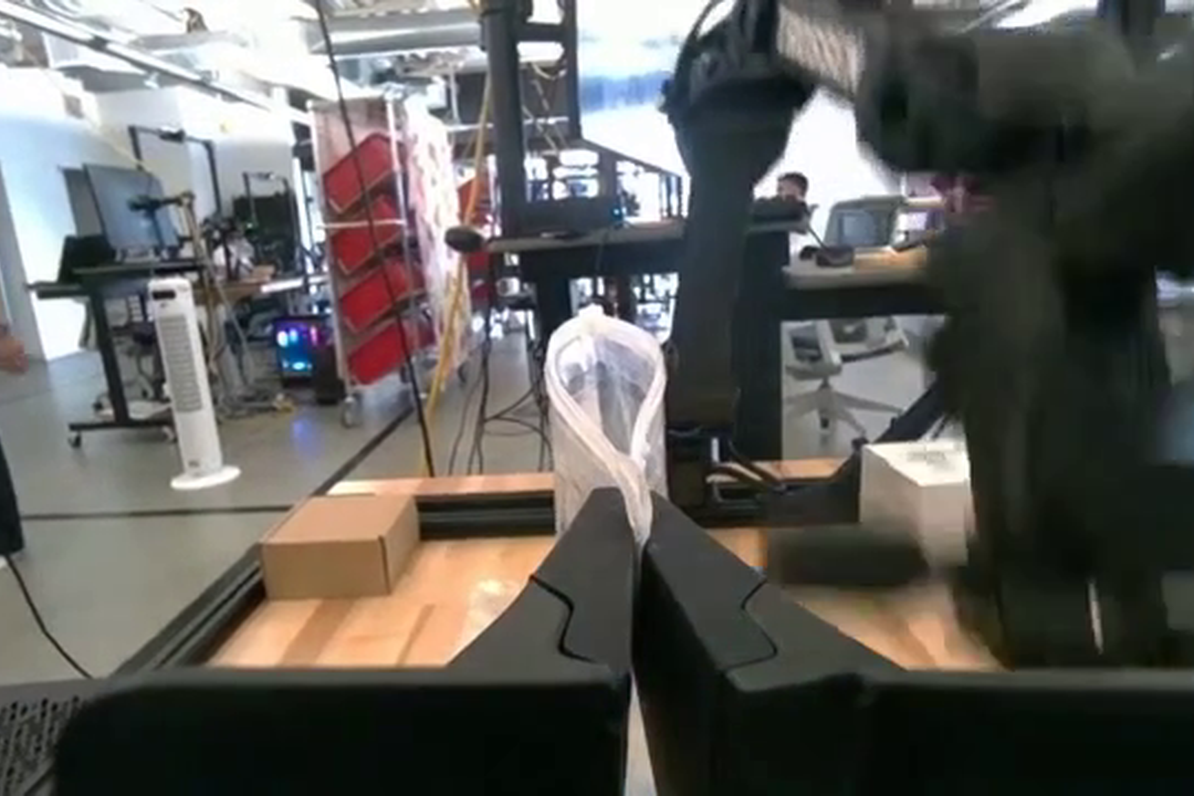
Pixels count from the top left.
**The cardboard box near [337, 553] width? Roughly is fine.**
Roughly 13 cm.

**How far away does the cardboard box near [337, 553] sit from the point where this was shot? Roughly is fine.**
Roughly 58 cm.

